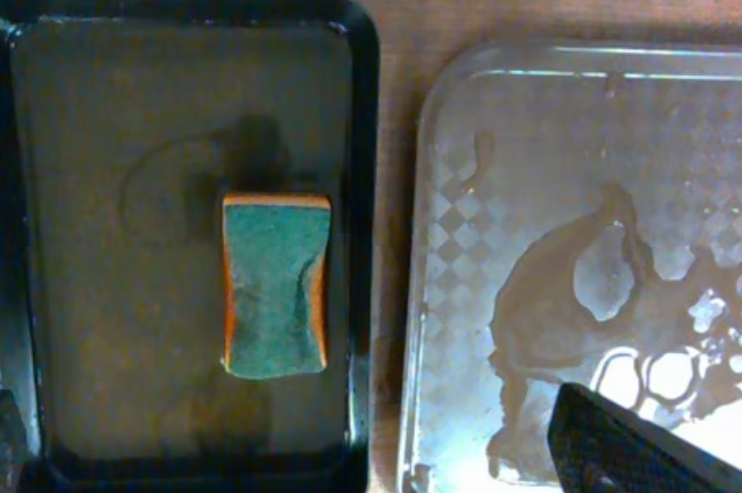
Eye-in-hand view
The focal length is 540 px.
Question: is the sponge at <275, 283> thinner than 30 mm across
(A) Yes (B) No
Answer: (B)

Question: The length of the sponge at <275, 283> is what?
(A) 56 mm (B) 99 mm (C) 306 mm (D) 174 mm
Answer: (B)

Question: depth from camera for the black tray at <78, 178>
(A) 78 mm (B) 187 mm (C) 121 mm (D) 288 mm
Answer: (D)

